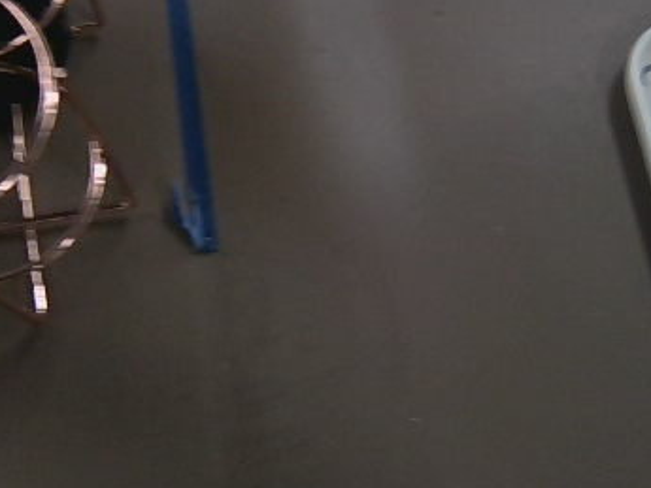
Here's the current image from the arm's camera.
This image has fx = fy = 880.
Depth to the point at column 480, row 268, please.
~38 cm

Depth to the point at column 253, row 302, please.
~37 cm

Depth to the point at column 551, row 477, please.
~35 cm

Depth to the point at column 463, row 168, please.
~39 cm

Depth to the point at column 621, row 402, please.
~36 cm

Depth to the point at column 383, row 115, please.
~40 cm

